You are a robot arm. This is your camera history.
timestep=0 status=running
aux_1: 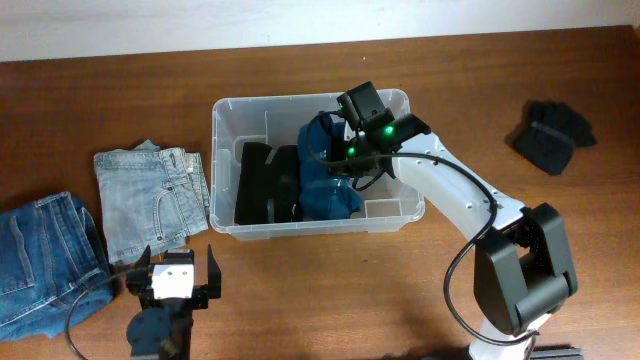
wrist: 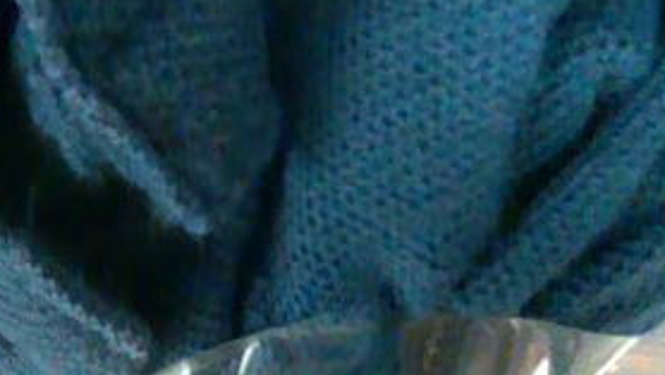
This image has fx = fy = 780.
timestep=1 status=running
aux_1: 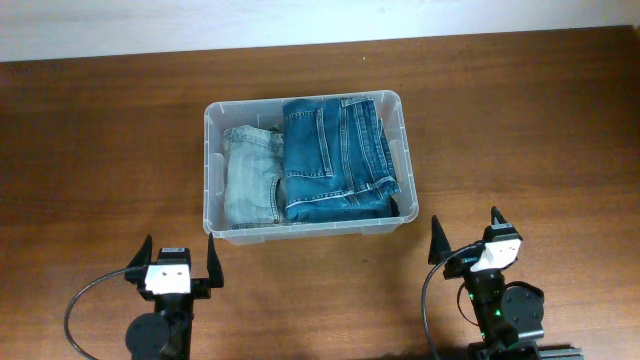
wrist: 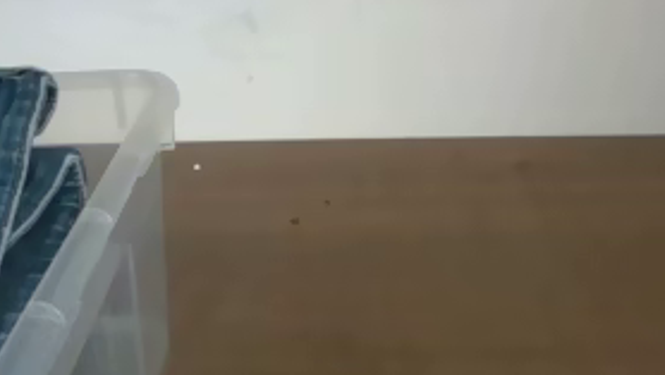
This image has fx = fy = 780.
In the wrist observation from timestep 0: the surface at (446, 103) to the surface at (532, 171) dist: 1.4 cm
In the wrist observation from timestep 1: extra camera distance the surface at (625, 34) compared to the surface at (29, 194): 29.6 cm
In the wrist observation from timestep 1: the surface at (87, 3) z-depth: 57.9 cm
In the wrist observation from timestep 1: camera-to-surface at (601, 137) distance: 62.0 cm
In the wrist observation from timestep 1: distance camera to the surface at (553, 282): 44.4 cm
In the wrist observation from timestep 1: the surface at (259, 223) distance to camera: 50.7 cm
